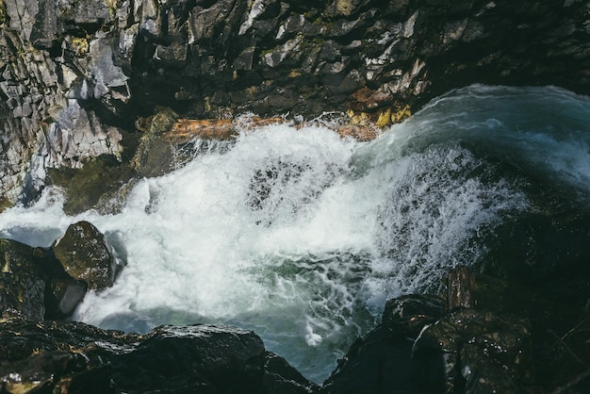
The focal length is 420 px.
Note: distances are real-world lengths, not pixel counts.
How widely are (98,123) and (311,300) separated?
33.8 feet

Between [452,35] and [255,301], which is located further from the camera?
[452,35]

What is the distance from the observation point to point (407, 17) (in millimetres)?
12312

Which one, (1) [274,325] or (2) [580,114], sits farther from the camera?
(2) [580,114]

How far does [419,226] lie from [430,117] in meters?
4.98

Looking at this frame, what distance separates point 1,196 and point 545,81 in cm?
2049

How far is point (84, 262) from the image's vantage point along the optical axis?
36.5 feet

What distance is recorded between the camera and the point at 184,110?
599 inches

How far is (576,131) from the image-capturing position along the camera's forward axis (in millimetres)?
11547

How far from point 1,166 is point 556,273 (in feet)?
60.9

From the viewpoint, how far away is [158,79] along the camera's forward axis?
13867 millimetres

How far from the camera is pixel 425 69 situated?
13.6 metres

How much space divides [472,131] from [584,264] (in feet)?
18.2

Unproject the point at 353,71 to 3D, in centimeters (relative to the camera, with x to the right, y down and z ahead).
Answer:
(191, -409, 1354)

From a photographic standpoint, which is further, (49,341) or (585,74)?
(585,74)

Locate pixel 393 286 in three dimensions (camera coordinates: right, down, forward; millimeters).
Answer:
(2274, 2056, 9625)

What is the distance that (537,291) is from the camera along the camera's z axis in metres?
7.12

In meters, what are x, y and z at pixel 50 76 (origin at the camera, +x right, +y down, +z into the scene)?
(-8.62, -4.24, 14.70)

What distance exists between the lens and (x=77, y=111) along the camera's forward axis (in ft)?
48.0

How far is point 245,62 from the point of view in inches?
525

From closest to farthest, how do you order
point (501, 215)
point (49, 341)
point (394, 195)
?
point (49, 341)
point (501, 215)
point (394, 195)

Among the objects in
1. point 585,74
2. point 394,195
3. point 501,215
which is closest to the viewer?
point 501,215

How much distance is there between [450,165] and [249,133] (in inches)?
267
